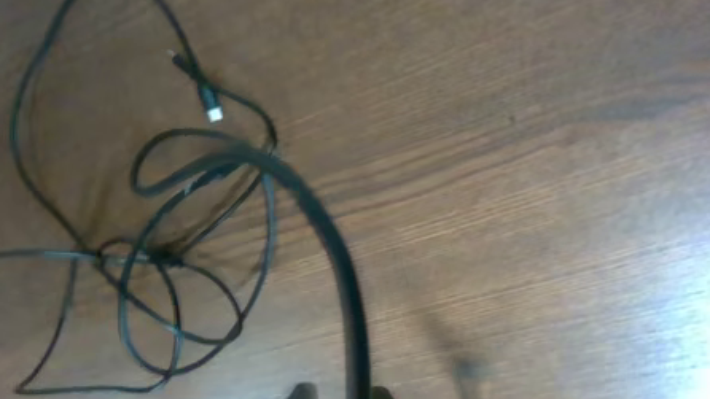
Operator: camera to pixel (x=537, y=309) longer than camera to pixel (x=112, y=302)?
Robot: no
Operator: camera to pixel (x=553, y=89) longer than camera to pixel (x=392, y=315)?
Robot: no
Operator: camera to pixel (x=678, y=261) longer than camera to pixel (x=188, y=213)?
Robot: no
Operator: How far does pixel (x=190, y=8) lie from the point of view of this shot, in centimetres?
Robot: 33.5 cm
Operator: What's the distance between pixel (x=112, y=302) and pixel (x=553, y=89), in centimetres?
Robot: 34.2 cm
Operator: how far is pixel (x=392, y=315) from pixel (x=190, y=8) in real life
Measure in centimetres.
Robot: 23.8 cm
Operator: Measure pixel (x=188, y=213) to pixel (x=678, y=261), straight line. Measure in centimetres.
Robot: 30.7 cm
